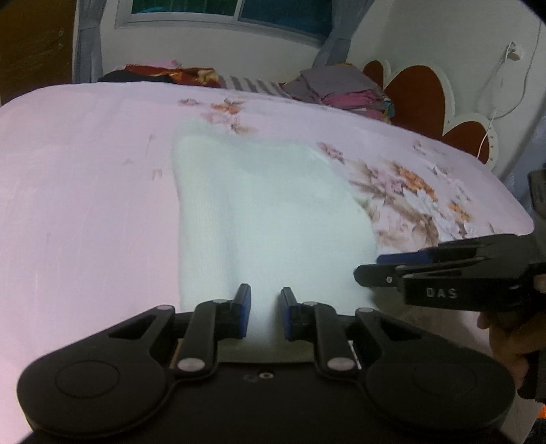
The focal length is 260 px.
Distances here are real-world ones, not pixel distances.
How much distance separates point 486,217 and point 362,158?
37.8 centimetres

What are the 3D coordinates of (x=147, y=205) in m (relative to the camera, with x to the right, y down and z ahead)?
(-0.114, -0.026, 0.220)

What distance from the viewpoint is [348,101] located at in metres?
1.327

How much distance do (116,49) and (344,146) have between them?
1.797 metres

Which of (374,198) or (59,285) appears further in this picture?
(374,198)

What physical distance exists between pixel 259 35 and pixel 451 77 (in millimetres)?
1343

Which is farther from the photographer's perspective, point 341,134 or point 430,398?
point 341,134

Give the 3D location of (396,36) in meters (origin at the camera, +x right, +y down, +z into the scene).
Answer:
(0.997, -1.534, 1.349)

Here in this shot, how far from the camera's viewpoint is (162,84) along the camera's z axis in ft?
1.480

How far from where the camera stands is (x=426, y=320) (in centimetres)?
20.6

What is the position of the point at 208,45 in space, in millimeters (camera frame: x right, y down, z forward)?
(-426, -1322, 1404)

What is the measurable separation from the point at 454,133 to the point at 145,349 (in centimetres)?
158.5

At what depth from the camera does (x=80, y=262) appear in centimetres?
16.1

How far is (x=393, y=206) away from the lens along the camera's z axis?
332mm

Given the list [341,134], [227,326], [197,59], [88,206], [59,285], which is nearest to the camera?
[227,326]

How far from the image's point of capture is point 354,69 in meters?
1.483

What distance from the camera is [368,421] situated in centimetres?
3.9

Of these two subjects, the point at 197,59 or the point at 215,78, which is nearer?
the point at 215,78

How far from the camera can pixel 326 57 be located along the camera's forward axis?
5.226ft

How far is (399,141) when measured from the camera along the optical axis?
57.7 centimetres

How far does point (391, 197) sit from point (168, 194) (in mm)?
304

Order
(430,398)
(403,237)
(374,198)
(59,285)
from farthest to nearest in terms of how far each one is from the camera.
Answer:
(374,198) > (403,237) > (59,285) > (430,398)

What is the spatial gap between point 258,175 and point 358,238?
0.350ft
